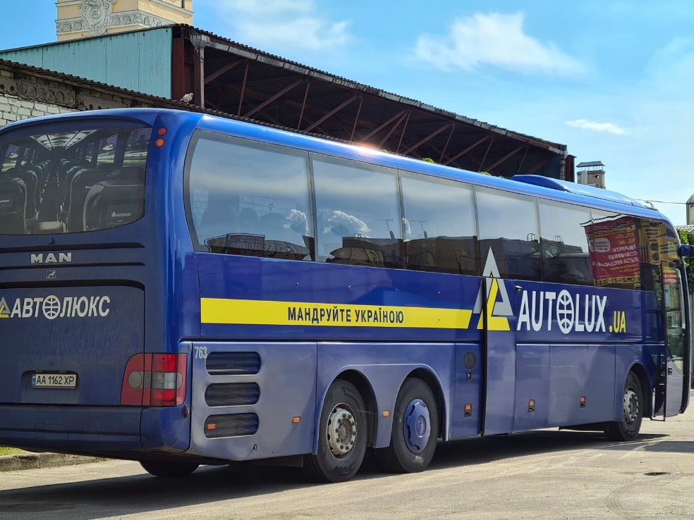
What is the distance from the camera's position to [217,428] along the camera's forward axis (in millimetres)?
9135

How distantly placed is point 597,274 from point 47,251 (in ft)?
29.1

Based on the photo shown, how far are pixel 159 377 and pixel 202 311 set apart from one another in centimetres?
67

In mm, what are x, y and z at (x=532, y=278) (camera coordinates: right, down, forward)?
(2398, 241, 14140)

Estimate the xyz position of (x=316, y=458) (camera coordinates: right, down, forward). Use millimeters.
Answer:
(-291, 1885, 10356)

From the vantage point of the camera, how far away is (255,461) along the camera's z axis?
9.95 metres

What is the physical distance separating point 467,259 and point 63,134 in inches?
207

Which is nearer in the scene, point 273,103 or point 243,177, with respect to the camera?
point 243,177

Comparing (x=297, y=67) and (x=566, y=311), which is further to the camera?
(x=297, y=67)

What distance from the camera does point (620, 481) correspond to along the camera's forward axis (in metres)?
10.4

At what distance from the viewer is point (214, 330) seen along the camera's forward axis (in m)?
9.14

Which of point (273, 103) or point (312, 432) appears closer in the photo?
point (312, 432)

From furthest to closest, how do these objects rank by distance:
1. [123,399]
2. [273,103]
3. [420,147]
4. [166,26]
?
1. [420,147]
2. [273,103]
3. [166,26]
4. [123,399]

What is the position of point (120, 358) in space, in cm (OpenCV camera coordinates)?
(-185, 80, 886)

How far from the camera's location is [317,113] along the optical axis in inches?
1226

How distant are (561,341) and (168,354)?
731 cm

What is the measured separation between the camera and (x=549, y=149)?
37.6 metres

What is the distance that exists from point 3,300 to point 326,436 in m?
3.25

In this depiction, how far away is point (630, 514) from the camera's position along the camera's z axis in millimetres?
8227

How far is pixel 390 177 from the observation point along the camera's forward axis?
1174cm

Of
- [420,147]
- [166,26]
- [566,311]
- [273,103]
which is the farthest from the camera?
[420,147]

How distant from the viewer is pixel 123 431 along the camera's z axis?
878cm

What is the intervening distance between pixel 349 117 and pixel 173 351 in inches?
935
